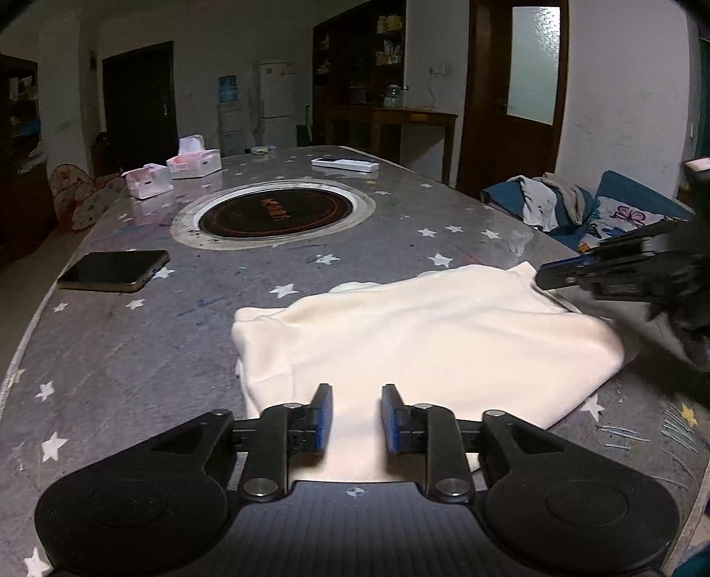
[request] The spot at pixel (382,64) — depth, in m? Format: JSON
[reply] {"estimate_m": 2.705}
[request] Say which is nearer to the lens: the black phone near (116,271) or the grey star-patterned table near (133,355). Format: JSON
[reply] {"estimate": "grey star-patterned table"}
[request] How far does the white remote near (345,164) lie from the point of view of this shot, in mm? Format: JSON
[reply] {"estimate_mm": 668}
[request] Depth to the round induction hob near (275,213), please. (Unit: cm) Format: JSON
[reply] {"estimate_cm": 45.7}
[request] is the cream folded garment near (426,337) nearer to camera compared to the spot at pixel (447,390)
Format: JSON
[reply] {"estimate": false}
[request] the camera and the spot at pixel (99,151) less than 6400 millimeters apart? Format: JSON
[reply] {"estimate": true}
